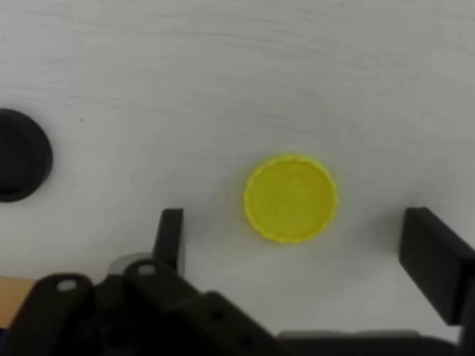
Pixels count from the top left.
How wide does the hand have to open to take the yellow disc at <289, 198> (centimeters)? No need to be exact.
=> 3
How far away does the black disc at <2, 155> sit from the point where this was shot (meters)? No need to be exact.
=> 0.16
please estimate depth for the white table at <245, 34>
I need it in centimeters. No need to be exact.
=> 15
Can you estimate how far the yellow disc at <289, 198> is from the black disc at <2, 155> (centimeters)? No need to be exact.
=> 10
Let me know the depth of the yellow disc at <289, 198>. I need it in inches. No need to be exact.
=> 6
